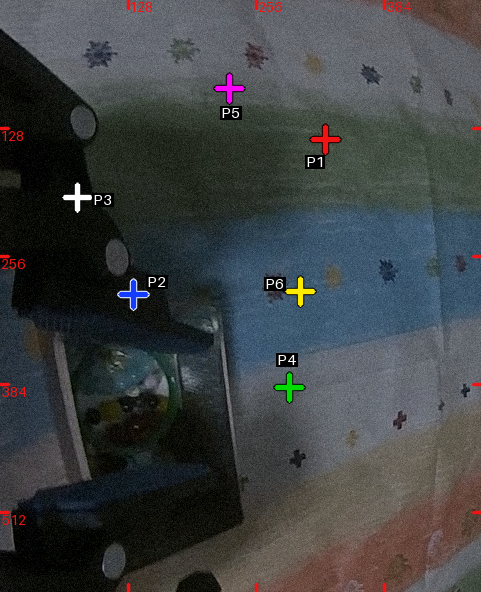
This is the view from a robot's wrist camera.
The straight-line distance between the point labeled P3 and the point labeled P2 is 2.6 centimeters.
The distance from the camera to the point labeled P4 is 34.9 centimeters.
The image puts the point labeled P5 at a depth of 31.2 centimeters.
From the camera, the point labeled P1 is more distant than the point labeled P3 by 27.2 centimeters.
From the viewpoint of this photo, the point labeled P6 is 35.2 centimeters away.
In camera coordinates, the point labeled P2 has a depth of 9.6 centimeters.
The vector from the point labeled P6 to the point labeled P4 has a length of 7.6 centimeters.
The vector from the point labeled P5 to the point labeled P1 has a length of 9.0 centimeters.
